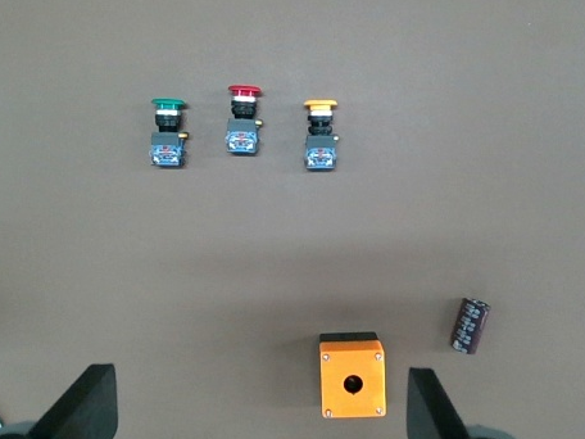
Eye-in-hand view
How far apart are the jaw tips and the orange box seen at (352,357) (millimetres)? About 416 mm from the orange box seen at (352,357).
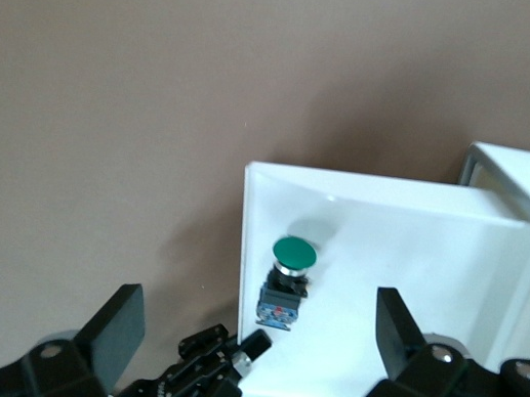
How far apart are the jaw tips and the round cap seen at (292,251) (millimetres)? About 147 mm from the round cap seen at (292,251).
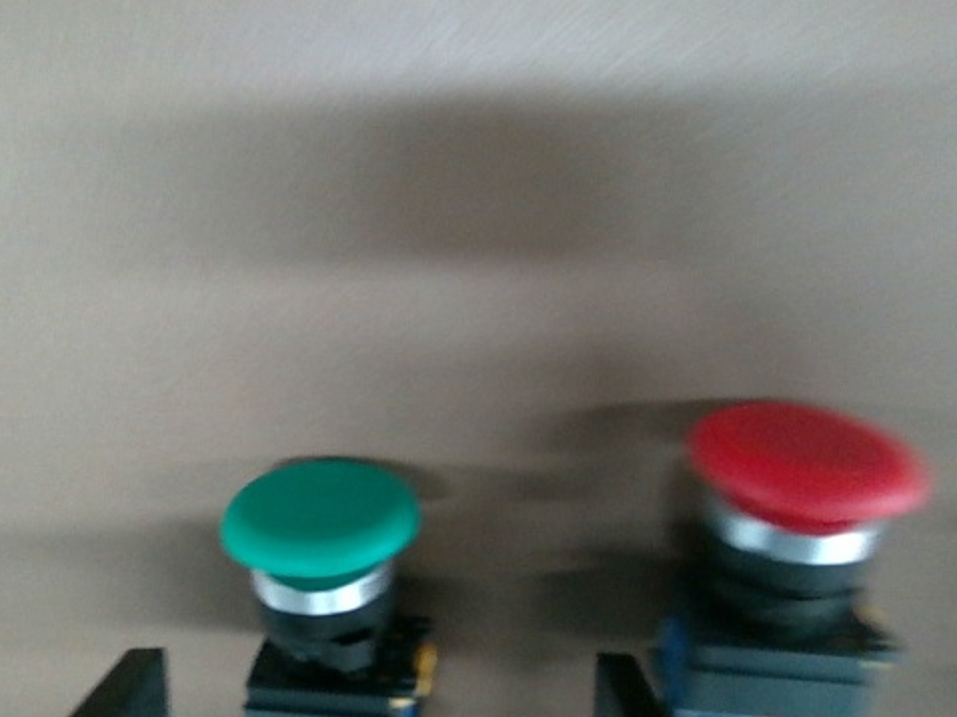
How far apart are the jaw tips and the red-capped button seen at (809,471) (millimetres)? About 93 mm from the red-capped button seen at (809,471).
